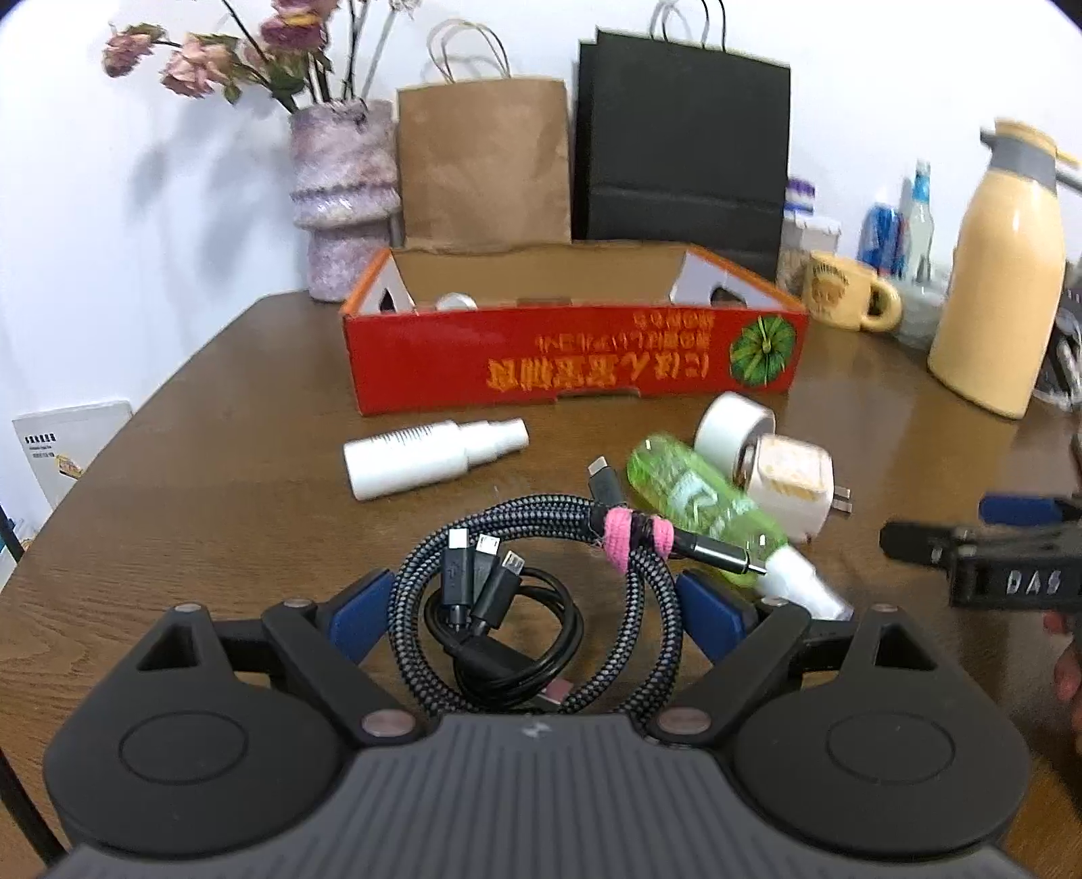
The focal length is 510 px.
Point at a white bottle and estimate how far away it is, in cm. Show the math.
Location: (433, 453)
Edges: (347, 473), (525, 429)
Apparent size = sqrt((525 - 347)^2 + (473 - 429)^2) = 183 px
Physical size: about 9.7 cm
Depth = focal length * physical size / apparent size = 510 * 9.7 / 183 = 27.0 cm
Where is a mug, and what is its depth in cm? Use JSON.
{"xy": [839, 285], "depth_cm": 51.6}
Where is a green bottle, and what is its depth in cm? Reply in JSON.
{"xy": [670, 474], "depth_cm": 22.7}
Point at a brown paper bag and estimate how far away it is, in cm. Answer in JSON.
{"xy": [482, 147], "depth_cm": 51.9}
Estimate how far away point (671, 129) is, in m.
0.480
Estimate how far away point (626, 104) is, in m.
0.463
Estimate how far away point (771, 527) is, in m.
0.194
